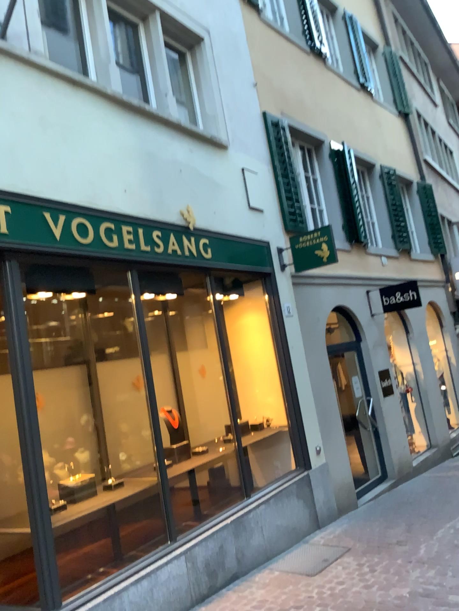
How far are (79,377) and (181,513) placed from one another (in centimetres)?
149

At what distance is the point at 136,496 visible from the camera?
4.05 metres

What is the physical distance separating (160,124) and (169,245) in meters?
1.22

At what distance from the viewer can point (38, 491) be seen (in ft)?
10.3

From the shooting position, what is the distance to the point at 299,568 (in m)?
4.45

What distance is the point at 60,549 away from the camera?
3.81 meters

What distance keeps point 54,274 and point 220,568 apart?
2.76 meters

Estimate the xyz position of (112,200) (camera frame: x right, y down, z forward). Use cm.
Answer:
(-94, -80, 416)

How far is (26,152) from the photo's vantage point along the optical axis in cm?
354

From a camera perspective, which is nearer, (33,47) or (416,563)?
(33,47)

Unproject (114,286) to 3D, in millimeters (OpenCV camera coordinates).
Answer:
(-931, -102, 4191)

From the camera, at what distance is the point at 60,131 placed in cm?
386

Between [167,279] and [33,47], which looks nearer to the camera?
[33,47]

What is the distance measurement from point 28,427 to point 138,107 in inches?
118

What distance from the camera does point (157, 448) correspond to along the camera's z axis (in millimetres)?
4379

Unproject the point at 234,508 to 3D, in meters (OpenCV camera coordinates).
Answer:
(0.05, 1.90, 4.63)

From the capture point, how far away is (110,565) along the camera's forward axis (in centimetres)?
392

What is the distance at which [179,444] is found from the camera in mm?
4781

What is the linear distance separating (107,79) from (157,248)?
60.5 inches

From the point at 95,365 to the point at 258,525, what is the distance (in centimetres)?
214
